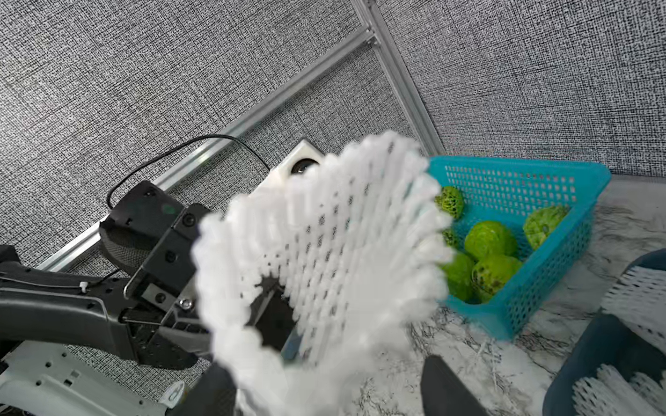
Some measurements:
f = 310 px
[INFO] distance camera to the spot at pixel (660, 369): 0.285 m
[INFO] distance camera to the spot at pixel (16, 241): 0.611 m
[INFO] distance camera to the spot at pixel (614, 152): 0.507 m
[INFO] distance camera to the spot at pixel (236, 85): 0.718 m
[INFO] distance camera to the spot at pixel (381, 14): 0.771 m
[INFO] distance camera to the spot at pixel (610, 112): 0.476 m
